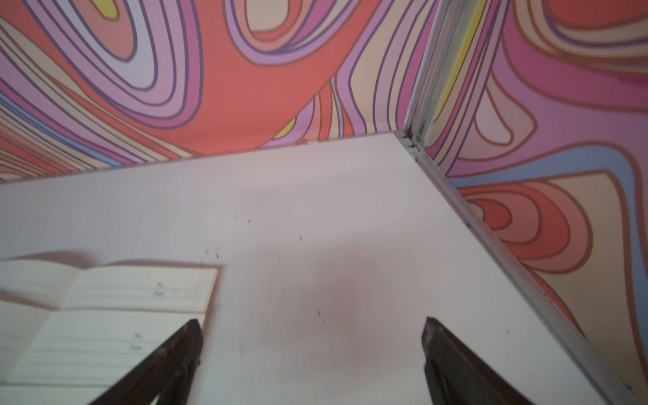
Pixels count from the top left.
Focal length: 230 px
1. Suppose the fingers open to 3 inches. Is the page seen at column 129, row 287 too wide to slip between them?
nope
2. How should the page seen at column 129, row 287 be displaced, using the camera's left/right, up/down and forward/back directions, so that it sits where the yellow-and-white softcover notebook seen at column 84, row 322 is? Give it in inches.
left: 0.9 inches, down: 0.9 inches, back: 0.9 inches
